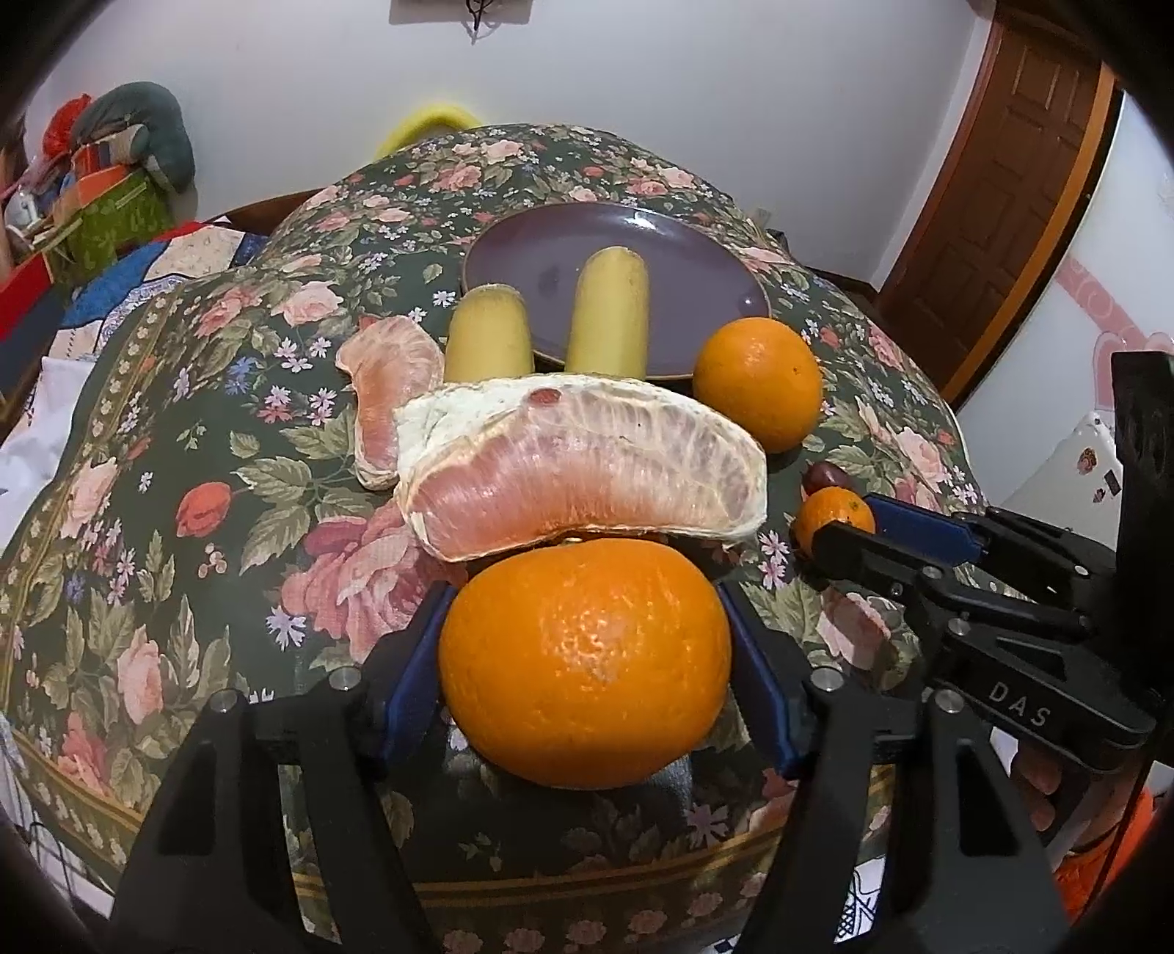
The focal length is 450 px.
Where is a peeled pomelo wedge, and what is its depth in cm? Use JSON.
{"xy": [503, 461], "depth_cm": 11.8}
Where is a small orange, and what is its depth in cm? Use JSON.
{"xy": [585, 660], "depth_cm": 7.5}
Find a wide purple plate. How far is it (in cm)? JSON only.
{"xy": [536, 249], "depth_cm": 27.5}
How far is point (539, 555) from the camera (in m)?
0.092
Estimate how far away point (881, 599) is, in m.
0.148
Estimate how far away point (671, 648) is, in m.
0.079
